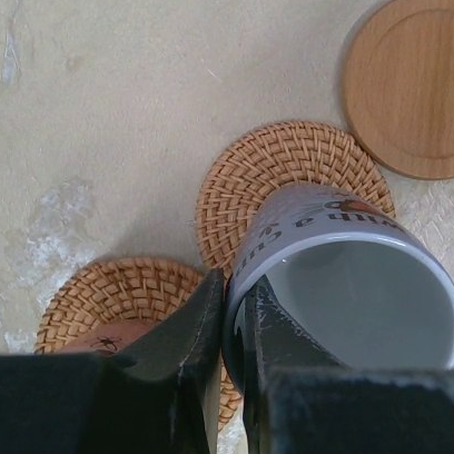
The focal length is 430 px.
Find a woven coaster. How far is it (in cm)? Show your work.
Pixel: (282, 154)
Endpoints: (196, 217), (369, 157)
Size in pixels = √((369 - 196)² + (217 - 157)²) = 183 px
Actual size ≈ 8.9 cm
Distance = focal length × actual size / size in pixels = 430 × 8.9 / 183 = 20.9 cm
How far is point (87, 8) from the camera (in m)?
0.206
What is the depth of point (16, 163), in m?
0.212
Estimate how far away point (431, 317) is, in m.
0.131
